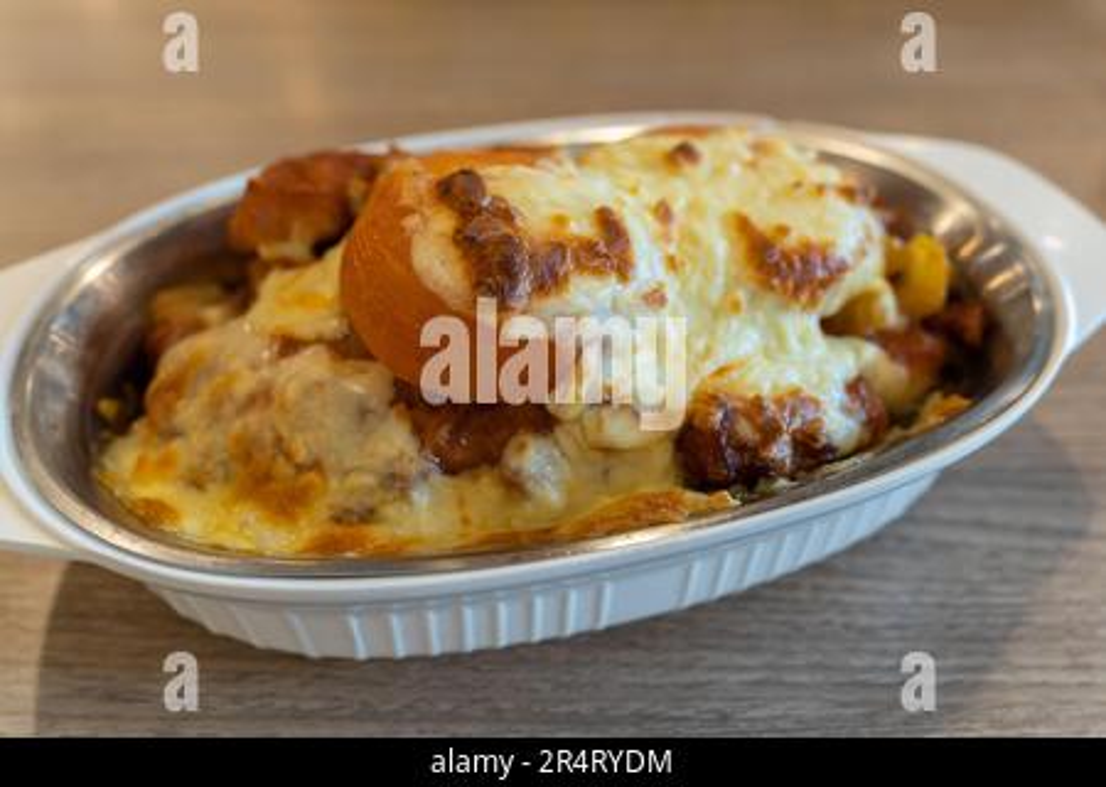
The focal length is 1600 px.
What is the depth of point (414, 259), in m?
0.281
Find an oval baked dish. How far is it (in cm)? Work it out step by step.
Pixel: (546, 247)
Endpoints: (104, 402), (974, 298)
Span in pixels = √((974 - 104)² + (402 - 298)²) = 876 px
Physical span ≈ 16.2 cm
Distance from the camera = focal length · physical span / span in pixels = 1600 · 16.2 / 876 = 29.6 cm
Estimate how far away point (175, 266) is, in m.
0.344
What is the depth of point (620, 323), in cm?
28.7
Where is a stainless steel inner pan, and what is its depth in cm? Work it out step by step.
Pixel: (195, 244)
Endpoints: (11, 399), (1050, 296)
Span in pixels = √((1050 - 11)² + (399 - 296)²) = 1044 px
Physical span ≈ 21.1 cm
Distance from the camera = focal length · physical span / span in pixels = 1600 · 21.1 / 1044 = 32.3 cm
